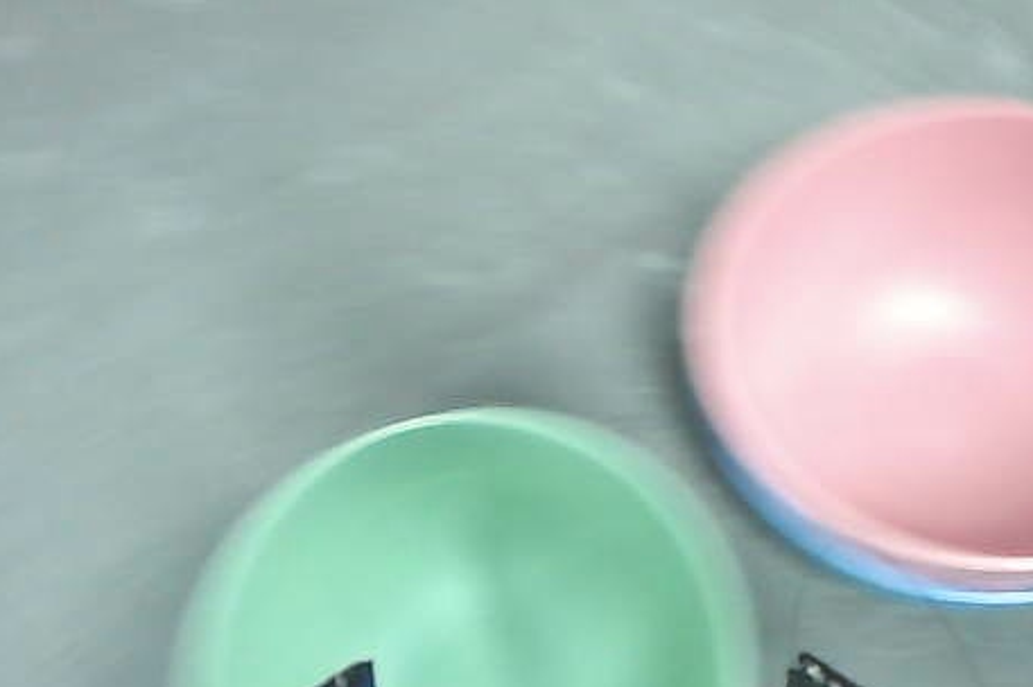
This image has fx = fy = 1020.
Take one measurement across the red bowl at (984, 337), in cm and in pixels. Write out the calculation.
Actual size ≈ 15.7 cm
Opposite edges: (986, 100), (986, 604)
Size in the image = 604 − 100 = 504 px
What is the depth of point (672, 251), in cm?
41.2
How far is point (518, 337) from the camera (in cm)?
40.5
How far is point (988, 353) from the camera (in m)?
0.361
